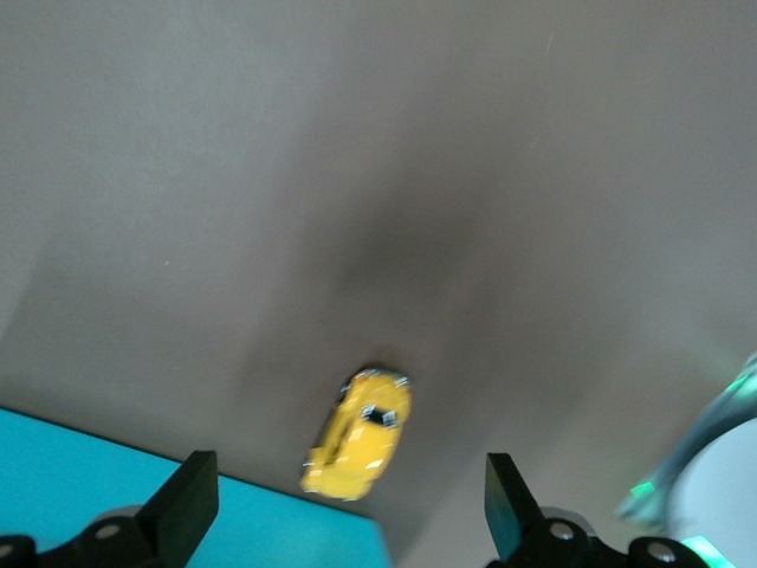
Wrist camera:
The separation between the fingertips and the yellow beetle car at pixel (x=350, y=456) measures 143 millimetres.
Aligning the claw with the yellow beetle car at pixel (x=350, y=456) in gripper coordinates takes 10 millimetres to the left and 59 millimetres down.
